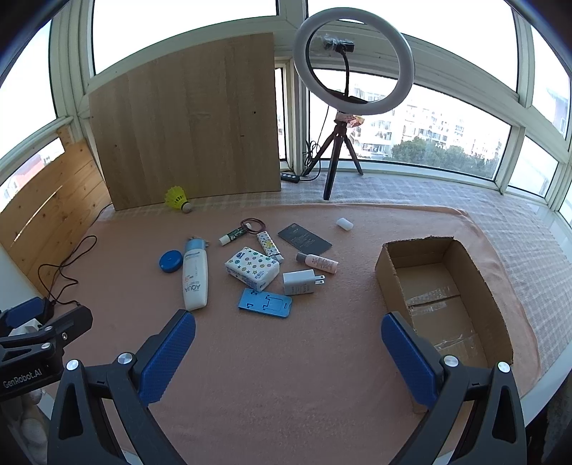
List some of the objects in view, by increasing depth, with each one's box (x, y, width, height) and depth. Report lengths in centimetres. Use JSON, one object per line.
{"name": "white power adapter", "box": [283, 269, 42, 26], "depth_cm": 31.9}
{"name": "cardboard box", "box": [376, 237, 137, 130], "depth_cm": 32.7}
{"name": "white patterned tissue pack", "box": [225, 247, 55, 44], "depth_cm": 33.9}
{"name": "white lotion bottle", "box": [182, 238, 26, 73], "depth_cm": 33.9}
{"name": "small pink bottle", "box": [296, 253, 43, 21], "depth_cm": 35.5}
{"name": "blue round lid", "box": [159, 250, 24, 23], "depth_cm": 37.9}
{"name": "dark gray card", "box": [278, 223, 54, 32], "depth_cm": 41.9}
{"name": "white plastic cap", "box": [336, 217, 18, 14], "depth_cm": 43.6}
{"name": "yellow shuttlecock", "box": [165, 186, 27, 27], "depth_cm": 49.8}

